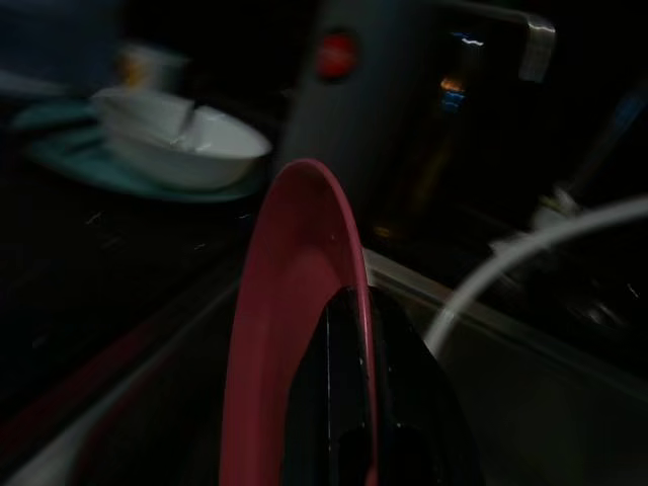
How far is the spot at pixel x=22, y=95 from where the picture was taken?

approx. 431 millimeters

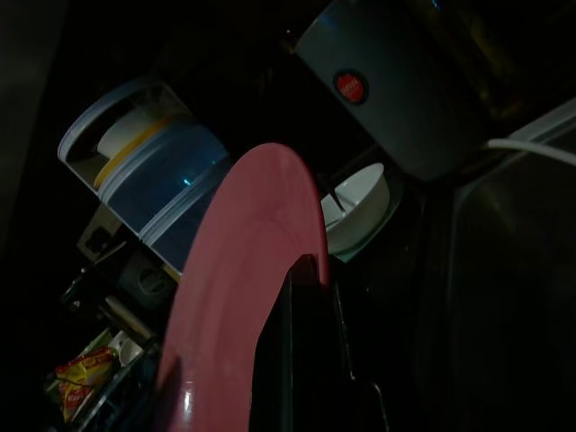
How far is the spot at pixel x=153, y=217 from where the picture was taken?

approx. 635 millimeters

